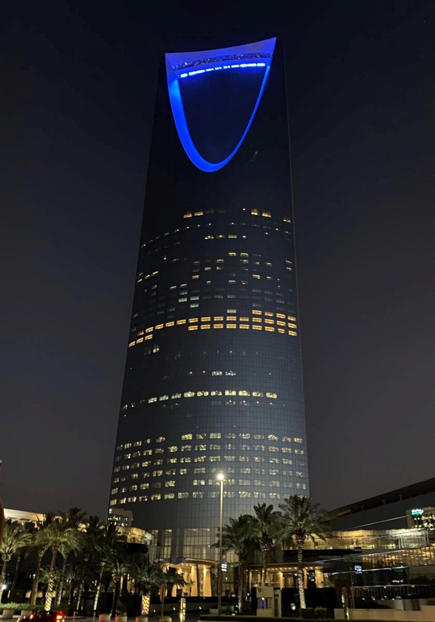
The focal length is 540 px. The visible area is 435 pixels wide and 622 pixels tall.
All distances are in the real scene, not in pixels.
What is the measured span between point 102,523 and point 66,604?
563 inches

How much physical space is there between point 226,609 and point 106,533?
60.9 ft

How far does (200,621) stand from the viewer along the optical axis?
44.3 meters

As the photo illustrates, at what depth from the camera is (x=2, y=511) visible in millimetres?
10133

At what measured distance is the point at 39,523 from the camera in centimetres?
6738

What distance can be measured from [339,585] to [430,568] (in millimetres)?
11214

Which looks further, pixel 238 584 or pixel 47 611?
pixel 238 584

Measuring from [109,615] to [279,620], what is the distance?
15647 millimetres

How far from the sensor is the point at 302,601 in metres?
55.2

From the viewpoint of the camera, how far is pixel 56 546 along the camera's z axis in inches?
2459

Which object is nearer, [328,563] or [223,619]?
[223,619]

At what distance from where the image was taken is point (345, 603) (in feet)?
141

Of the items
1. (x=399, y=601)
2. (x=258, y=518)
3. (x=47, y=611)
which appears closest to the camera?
(x=47, y=611)

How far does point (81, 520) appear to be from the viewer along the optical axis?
239 ft

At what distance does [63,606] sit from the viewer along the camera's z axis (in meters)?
61.2

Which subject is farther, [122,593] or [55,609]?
[122,593]

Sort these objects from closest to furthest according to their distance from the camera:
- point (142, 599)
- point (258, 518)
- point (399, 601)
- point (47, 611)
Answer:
point (47, 611), point (399, 601), point (142, 599), point (258, 518)

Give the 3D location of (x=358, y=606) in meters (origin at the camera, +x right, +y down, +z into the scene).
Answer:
(14.75, 30.90, 56.34)

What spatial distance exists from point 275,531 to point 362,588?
46.1 feet

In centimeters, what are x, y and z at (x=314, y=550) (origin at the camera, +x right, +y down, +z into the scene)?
(1416, 3518, 7906)

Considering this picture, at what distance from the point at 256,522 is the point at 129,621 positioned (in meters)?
23.3

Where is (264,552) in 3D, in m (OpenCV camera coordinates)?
(6.21, 31.97, 71.19)

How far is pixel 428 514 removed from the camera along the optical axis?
74125mm
